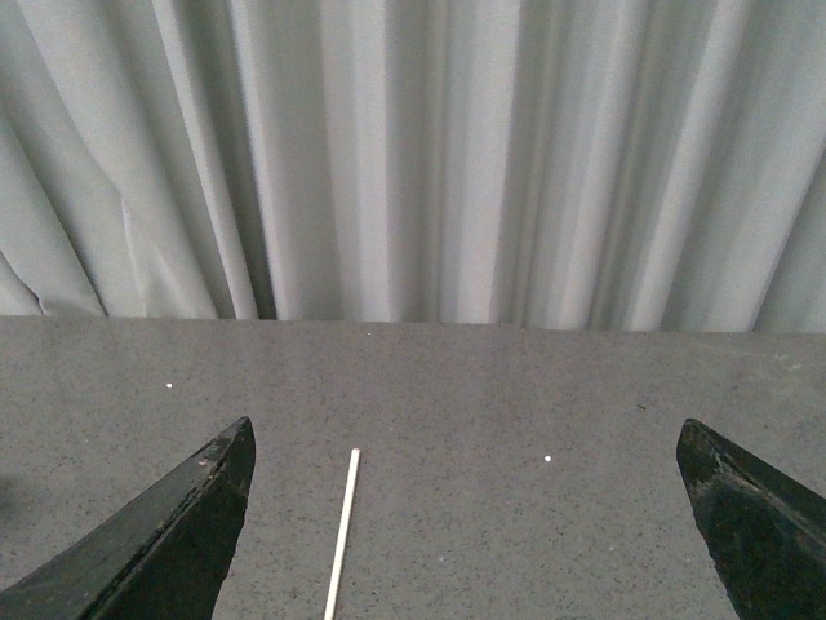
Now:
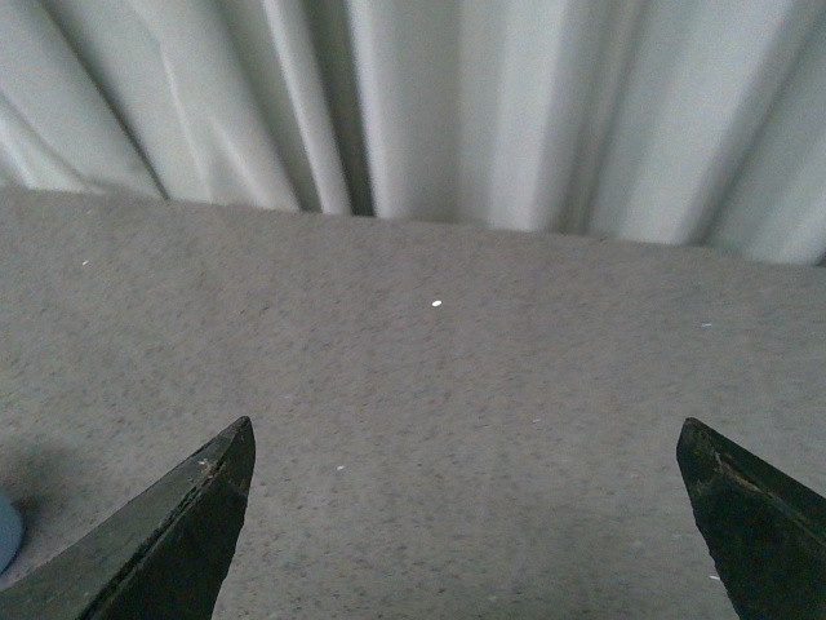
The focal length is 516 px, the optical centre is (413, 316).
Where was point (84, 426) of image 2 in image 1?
[33, 468]
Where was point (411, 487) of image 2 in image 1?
[299, 478]
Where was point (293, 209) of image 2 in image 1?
[212, 317]
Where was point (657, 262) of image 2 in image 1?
[480, 334]
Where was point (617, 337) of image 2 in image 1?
[450, 378]
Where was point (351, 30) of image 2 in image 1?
[256, 189]
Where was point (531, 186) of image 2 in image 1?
[386, 286]
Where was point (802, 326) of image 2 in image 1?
[573, 362]
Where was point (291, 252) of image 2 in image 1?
[210, 344]
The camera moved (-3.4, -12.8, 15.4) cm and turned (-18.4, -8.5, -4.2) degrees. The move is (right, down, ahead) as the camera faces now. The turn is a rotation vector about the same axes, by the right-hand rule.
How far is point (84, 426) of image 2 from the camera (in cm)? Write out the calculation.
Same point in image 1: (33, 468)
Lens distortion: small
With the camera's turn undone = (33, 468) rotated by (18.4, 8.5, 4.2) degrees = (147, 270)
Disparity in y = 270 - 426 = -156 px
Pixels from centre = 270 - 316 = -46 px
Depth = (focal length × move down - pixels from centre × move ahead) / disparity = (516 × (-12.8) - (-46) × 15.4) / (-156) = (-6604.8 - (-708.4)) / (-156) = -5896.4 / (-156) = 37.8 cm
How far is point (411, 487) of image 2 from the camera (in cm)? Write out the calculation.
Same point in image 1: (299, 478)
Lens distortion: small
With the camera's turn undone = (299, 478) rotated by (18.4, 8.5, 4.2) degrees = (376, 300)
Disparity in y = 300 - 487 = -187 px
Pixels from centre = 300 - 316 = -16 px
Depth = (focal length × move down - pixels from centre × move ahead) / disparity = (516 × (-12.8) - (-16) × 15.4) / (-187) = (-6604.8 - (-246.4)) / (-187) = -6358.4 / (-187) = 34.0 cm
